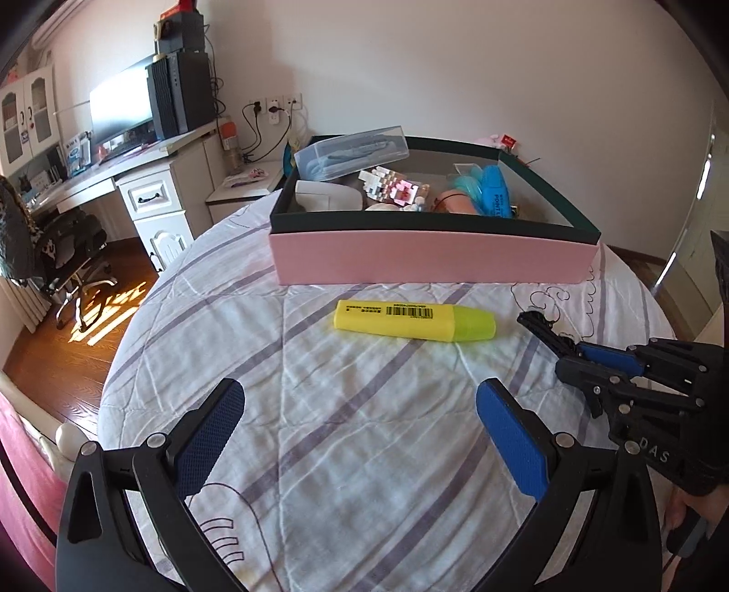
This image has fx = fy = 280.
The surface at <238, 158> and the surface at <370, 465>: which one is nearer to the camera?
The surface at <370, 465>.
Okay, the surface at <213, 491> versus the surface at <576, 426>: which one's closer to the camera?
The surface at <213, 491>.
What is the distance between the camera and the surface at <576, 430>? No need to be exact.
118 mm.
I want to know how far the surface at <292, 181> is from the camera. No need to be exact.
213 mm.
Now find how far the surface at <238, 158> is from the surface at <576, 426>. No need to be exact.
1436 mm.
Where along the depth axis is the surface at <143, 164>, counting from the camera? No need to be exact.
702 mm.
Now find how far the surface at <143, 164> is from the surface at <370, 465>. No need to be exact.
1128 mm.
